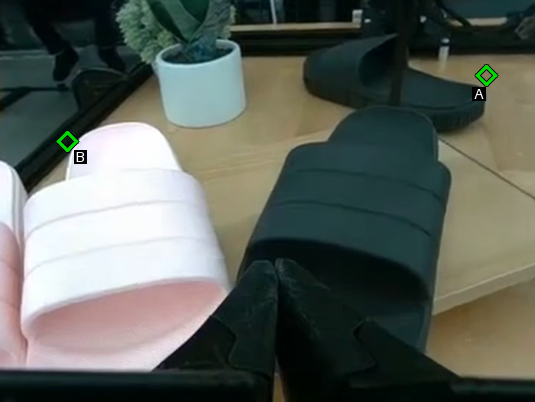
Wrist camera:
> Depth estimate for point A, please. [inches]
~23.6 inches.
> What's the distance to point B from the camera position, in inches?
~19.6 inches.
